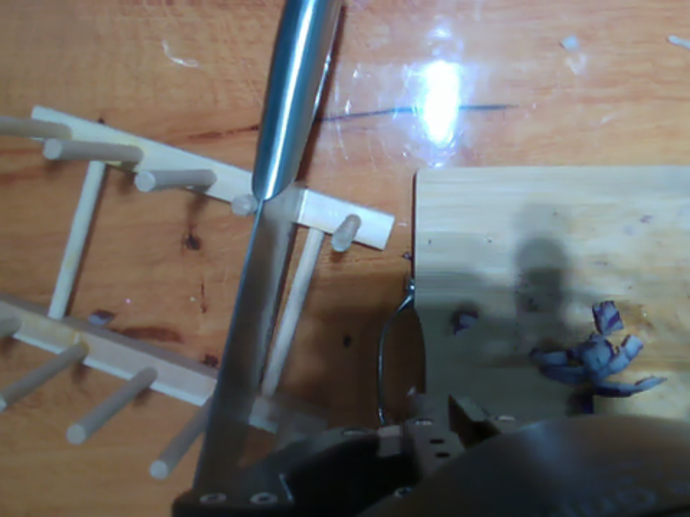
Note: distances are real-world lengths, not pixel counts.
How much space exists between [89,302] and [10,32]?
164mm

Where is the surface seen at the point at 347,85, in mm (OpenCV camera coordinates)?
(1, -98, 368)

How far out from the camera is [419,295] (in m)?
0.360

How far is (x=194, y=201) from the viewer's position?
0.380 m

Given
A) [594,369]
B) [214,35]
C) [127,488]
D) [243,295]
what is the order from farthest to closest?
[127,488]
[214,35]
[594,369]
[243,295]

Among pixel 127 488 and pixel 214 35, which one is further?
pixel 127 488

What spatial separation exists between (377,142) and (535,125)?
3.45 inches

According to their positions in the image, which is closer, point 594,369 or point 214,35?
point 594,369

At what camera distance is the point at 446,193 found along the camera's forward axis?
0.354m

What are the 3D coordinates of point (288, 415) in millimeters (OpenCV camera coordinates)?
(-33, 91, 374)

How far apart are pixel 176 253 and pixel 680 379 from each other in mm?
291

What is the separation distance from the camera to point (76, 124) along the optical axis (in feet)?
1.202

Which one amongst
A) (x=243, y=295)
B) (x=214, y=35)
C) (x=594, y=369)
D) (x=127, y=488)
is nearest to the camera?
(x=243, y=295)

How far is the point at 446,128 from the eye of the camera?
0.367m

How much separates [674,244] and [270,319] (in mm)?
219

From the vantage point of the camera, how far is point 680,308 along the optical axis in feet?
1.155

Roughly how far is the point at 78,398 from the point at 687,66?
398 millimetres

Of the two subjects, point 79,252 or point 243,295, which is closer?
point 243,295

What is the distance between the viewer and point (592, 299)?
354 millimetres

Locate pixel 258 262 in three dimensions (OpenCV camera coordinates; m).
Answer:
(-0.040, 0.002, 0.296)

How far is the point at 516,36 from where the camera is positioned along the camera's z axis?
360 millimetres

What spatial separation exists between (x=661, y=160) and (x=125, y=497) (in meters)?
0.373

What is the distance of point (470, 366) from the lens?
0.362 meters
